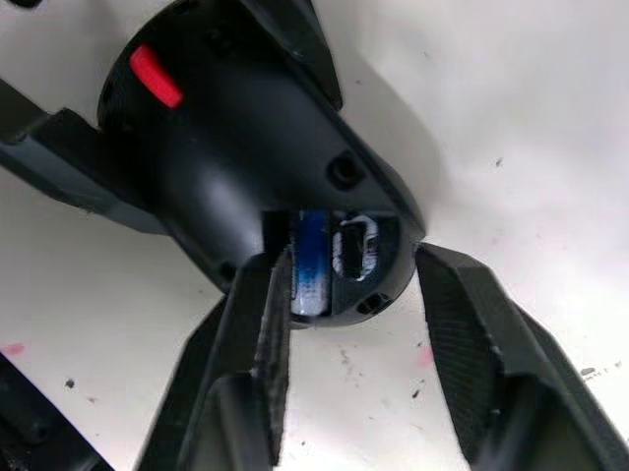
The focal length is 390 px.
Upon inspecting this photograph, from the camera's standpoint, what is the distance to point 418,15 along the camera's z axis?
11.8 centimetres

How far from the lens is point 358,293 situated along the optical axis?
0.117 m

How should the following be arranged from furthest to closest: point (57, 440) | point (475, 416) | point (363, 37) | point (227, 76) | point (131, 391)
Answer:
point (57, 440) → point (131, 391) → point (363, 37) → point (227, 76) → point (475, 416)

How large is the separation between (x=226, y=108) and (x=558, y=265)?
0.380ft

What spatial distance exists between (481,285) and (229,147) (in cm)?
6.9

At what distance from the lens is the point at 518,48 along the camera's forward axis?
0.384ft

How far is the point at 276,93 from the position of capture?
100 mm

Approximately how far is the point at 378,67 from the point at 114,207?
0.296ft

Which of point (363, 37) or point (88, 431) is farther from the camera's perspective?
point (88, 431)

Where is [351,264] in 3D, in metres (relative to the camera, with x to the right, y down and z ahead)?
(0.011, 0.008, 0.114)

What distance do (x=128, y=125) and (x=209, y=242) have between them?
4.1cm

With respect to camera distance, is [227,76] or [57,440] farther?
[57,440]

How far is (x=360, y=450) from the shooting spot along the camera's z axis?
0.153m

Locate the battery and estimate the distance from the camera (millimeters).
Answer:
[308, 259], 112 millimeters

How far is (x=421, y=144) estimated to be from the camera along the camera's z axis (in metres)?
0.125

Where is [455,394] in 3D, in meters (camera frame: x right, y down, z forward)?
(0.027, 0.031, 0.076)

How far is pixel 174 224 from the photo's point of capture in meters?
0.115

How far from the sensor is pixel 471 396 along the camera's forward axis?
6.9cm
